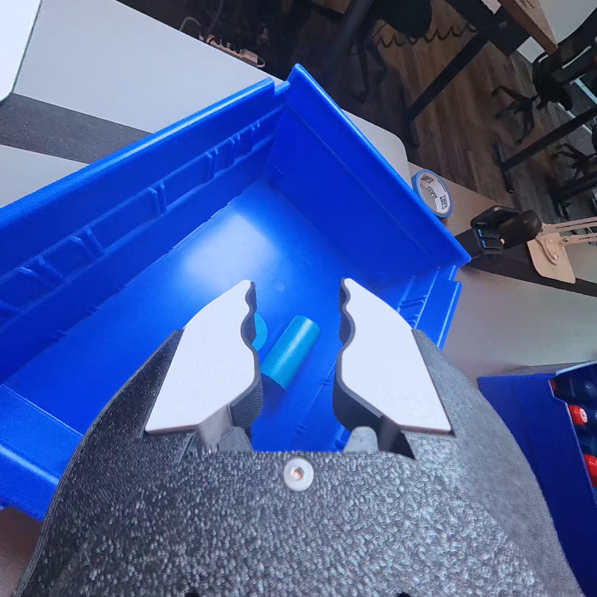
1. What depth would a depth sensor at the camera report for the point at 47,183? (in meters) Format: JSON
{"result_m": 0.19}
2. I need to know: is the point at 376,30 over 2.7 metres from the camera? Format: JSON
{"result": false}
3. Relative to the camera, is the point at 568,97 nearer than the point at 139,222? Format: JSON
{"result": false}
4. Depth of the point at 422,115 from the viewer? (in meters) Format: JSON
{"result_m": 2.01}
5. how far between the point at 422,115 and the point at 568,97
(in meters) Format: JSON
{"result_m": 1.77}
6. distance the point at 47,183 and the point at 572,357
(in meters) Format: JSON
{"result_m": 0.92}
